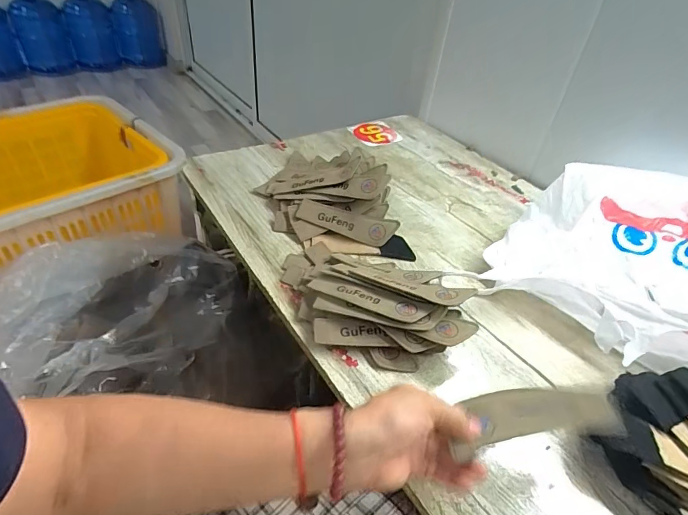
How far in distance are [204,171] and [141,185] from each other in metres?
0.348

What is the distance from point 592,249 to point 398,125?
0.608 meters

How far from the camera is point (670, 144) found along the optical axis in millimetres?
886

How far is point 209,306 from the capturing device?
2.854 ft

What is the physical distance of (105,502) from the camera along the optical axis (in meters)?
0.260

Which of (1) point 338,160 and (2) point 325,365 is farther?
(1) point 338,160

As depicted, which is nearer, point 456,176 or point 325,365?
point 325,365

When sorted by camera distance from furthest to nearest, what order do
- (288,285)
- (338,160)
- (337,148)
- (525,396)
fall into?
(337,148) → (338,160) → (288,285) → (525,396)

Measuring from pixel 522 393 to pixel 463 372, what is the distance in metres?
0.121

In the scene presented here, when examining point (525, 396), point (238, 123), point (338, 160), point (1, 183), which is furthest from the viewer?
point (238, 123)

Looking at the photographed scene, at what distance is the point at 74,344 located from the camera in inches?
29.76

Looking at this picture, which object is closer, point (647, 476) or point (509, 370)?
point (647, 476)

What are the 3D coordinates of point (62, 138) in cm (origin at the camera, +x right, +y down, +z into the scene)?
(-93.9, -39.7, 135.9)

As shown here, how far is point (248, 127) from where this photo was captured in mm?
2553

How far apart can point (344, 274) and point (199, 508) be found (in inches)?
12.33

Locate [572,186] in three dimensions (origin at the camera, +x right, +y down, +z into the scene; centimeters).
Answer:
(36.2, -11.3, 65.2)

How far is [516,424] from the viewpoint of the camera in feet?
1.144

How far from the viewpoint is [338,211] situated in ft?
2.108

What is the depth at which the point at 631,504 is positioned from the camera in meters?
0.387

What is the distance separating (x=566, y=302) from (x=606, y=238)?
0.323ft

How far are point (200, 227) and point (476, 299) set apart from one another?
3.106ft

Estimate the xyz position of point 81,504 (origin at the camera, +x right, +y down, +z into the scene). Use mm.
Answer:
(-166, 157, 258)

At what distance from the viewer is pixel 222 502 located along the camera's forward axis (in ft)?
0.905
